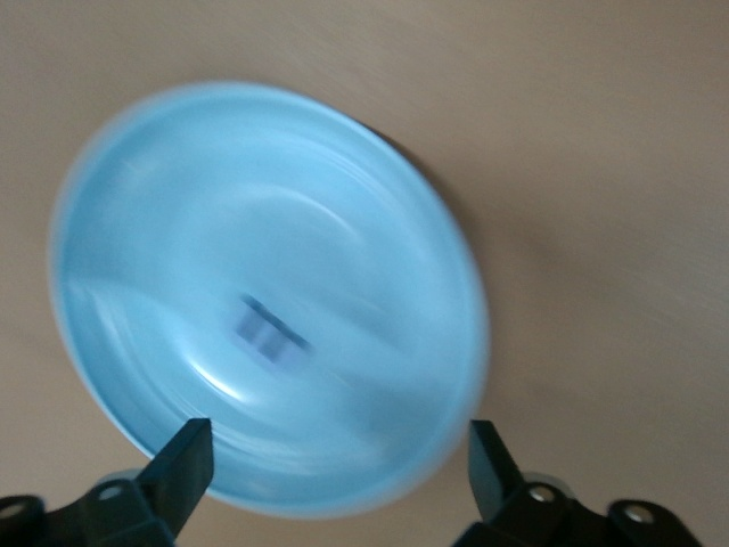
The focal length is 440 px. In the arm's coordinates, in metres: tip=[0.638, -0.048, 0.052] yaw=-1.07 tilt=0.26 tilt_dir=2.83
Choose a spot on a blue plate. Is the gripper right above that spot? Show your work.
Blue plate: at (262, 274)
Where the gripper would land: (365, 382)
Error right in the image ≈ -0.048 m
Error up in the image ≈ 0.051 m
Image right, in the arm's axes = (cos(yaw), sin(yaw)) = (cos(-1.07), sin(-1.07)) = (0.480, -0.877)
Image up, in the arm's axes = (-sin(yaw), cos(yaw)) = (0.877, 0.480)
Move = error right × image right + error up × image up = -0.048 × (0.480, -0.877) + 0.051 × (0.877, 0.480) = (0.022, 0.067) m
New position = tip + move = (0.638, -0.048) + (0.022, 0.067) = (0.660, 0.019) m
Length of the move = √(0.022² + 0.067²) = 0.071 m
Lined up (within 0.02 m)? 0.071 ≥ 0.02, so no
